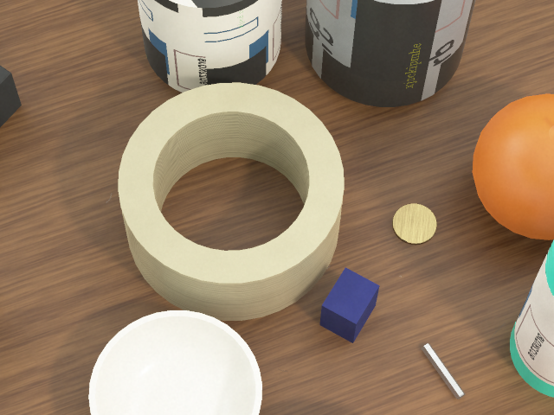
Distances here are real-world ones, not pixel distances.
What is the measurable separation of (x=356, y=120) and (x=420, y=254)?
0.085 m

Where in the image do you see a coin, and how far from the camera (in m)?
[414,224], 0.693 m

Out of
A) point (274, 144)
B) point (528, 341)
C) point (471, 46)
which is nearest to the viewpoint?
point (528, 341)

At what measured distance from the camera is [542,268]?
59.2cm

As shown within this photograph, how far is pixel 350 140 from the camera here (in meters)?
0.717

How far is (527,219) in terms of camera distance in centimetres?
65.1

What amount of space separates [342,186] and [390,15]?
8.5 centimetres

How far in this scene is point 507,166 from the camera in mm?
646

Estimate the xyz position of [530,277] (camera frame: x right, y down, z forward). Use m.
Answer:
(0.129, 0.036, 0.683)

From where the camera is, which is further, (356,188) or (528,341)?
(356,188)

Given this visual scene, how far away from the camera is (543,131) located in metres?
0.643

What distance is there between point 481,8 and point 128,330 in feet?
0.912

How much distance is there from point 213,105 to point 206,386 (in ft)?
0.457

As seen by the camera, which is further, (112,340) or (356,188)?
(356,188)

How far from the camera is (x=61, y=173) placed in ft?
2.317

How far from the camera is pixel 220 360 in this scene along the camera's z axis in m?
0.651

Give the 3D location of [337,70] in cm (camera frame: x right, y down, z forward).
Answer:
(3.2, -7.2, 70.4)

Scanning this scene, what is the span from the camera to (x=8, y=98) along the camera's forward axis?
2.319 ft
